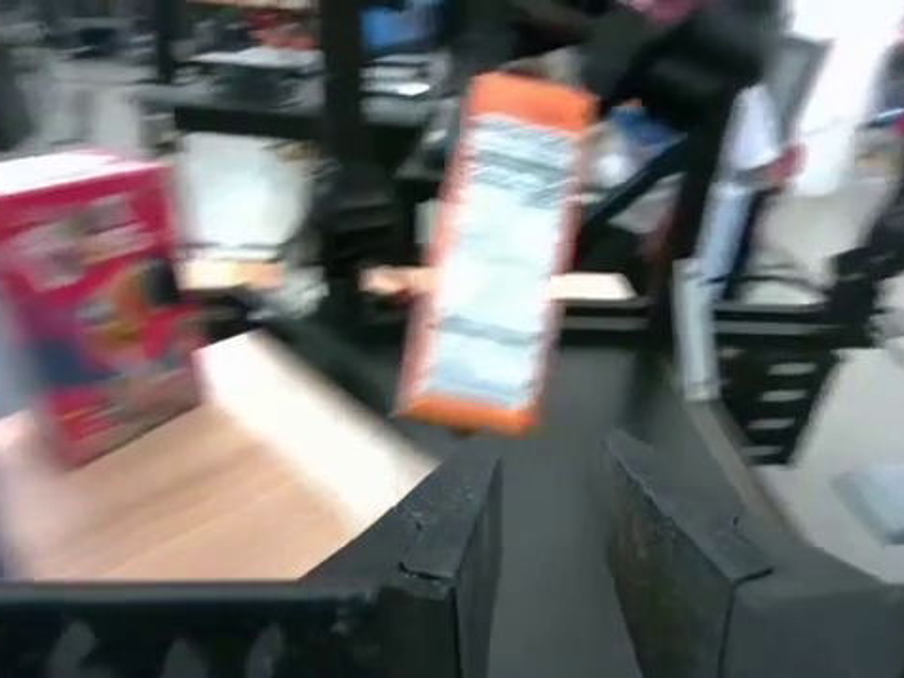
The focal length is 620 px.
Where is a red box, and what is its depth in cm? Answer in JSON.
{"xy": [61, 215], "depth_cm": 23.1}
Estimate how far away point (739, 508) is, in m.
0.496
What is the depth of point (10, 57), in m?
3.135
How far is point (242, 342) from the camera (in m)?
0.359
